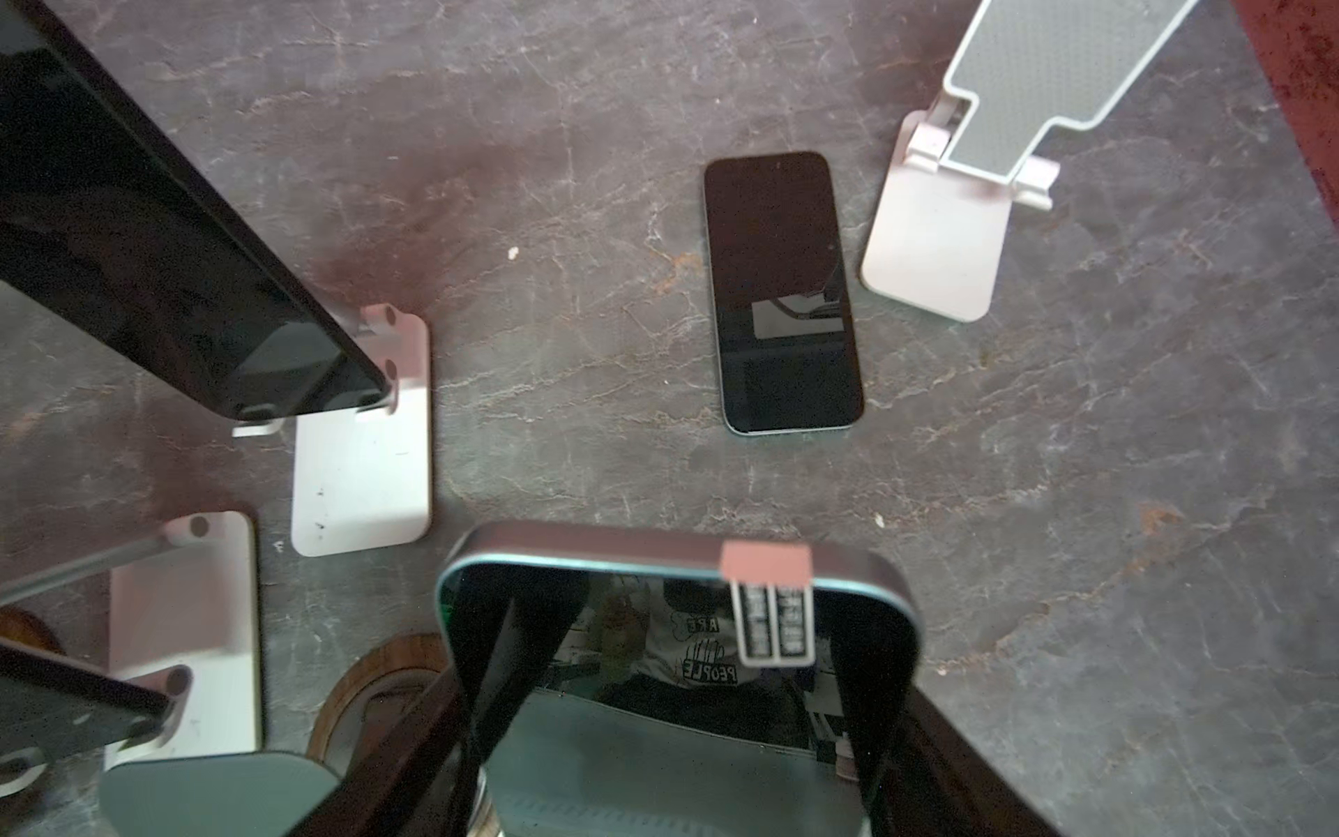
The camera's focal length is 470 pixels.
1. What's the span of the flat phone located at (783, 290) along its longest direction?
0.145 m
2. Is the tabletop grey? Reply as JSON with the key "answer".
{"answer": "yes"}
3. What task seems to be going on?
The gripper seems to be handling phones around several white stands on a table.
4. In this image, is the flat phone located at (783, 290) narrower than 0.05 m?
No
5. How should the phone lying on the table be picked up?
Grip it gently by its side edges, without pressing hard on the glass screen.
